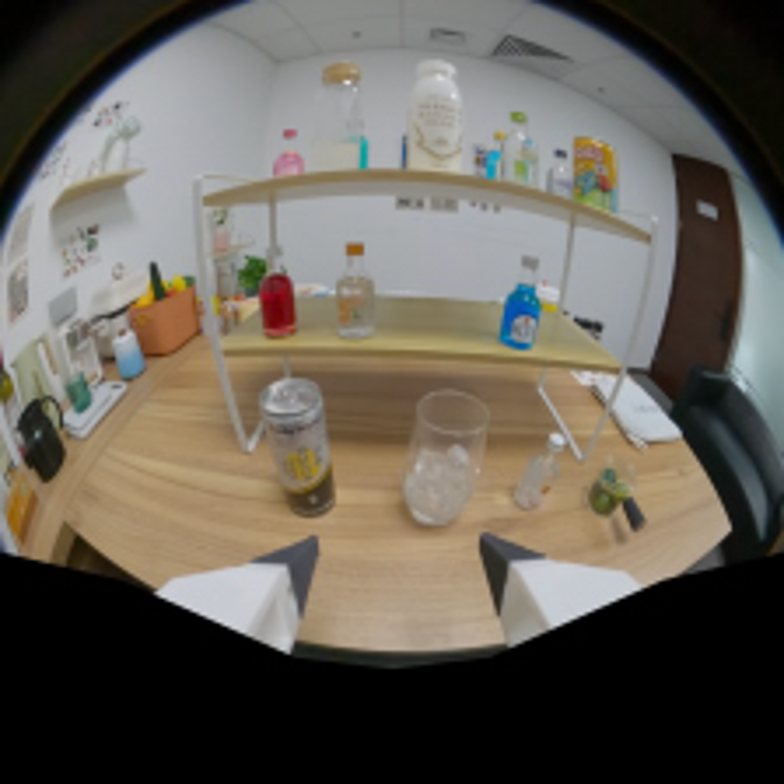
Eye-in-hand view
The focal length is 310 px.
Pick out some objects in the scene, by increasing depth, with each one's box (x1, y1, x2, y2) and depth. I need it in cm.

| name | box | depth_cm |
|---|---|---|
| glass cup with ice | [402, 388, 490, 525] | 22.9 |
| white bottle | [546, 150, 574, 200] | 27.8 |
| small clear glass bottle | [336, 242, 374, 340] | 28.1 |
| small clear glass bottle | [273, 130, 304, 178] | 28.4 |
| red liquid bottle | [259, 248, 298, 336] | 28.4 |
| small jar of green fruit | [588, 455, 637, 518] | 28.4 |
| blue liquid bottle | [500, 256, 542, 350] | 28.7 |
| white bottle | [514, 434, 567, 511] | 28.8 |
| two-tier wooden shelf rack | [192, 168, 658, 462] | 34.5 |
| orange basket | [130, 287, 200, 357] | 60.2 |

